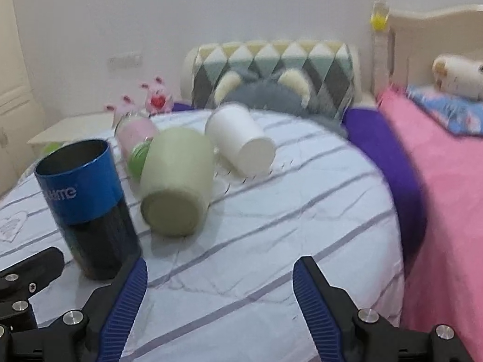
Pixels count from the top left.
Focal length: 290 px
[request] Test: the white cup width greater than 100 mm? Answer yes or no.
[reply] No.
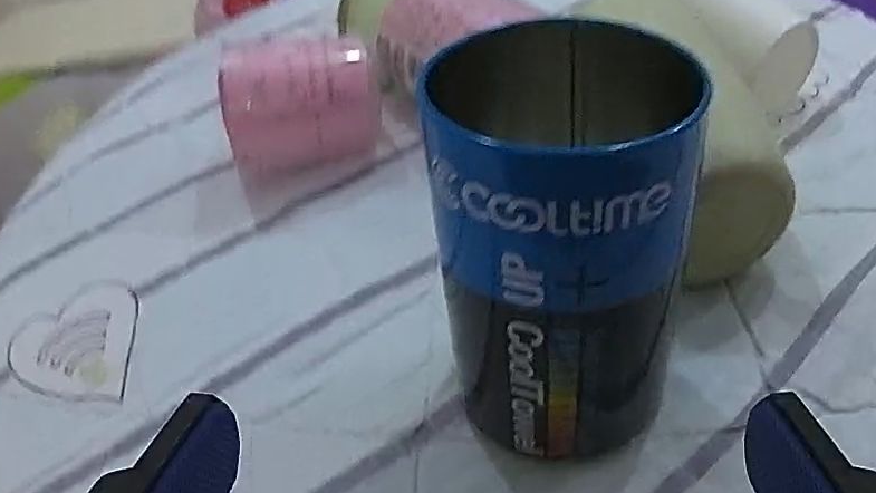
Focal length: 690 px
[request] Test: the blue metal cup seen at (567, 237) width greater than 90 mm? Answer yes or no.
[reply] No.
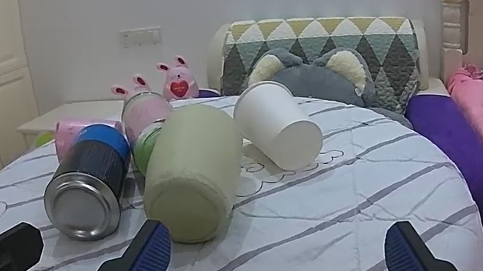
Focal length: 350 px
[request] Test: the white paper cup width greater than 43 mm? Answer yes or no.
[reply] Yes.
